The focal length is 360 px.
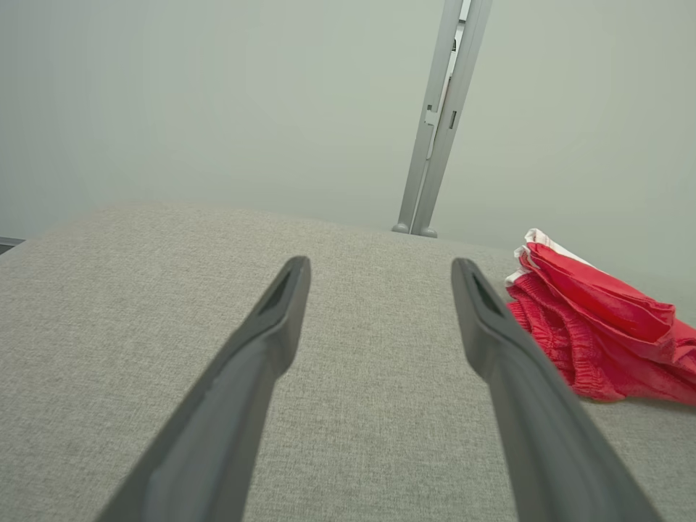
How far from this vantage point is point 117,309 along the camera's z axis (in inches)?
11.24

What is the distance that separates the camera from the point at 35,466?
0.19 metres

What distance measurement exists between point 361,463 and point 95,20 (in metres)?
0.83

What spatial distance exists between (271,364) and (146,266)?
309 mm

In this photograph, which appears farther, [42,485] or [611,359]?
[611,359]

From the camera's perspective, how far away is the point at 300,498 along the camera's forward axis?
0.19 metres

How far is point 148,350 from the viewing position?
254 millimetres

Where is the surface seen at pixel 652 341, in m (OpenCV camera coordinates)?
(0.208, 0.055, 0.225)

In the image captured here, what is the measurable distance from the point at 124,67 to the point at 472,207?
0.75m

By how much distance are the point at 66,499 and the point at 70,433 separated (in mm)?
37

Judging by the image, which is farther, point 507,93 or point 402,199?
point 402,199

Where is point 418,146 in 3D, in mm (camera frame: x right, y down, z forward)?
(148, -238, 717)

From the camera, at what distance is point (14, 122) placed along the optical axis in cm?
71.6

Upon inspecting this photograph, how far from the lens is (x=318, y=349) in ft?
0.88

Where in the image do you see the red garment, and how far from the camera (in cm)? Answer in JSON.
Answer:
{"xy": [620, 333], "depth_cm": 23.4}

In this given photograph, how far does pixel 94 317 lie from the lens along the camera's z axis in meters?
0.28

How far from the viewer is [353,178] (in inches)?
29.92

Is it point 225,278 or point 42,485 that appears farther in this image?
point 225,278
